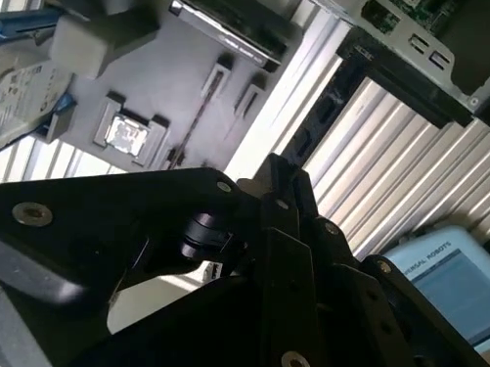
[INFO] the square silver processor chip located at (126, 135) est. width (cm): 3.6
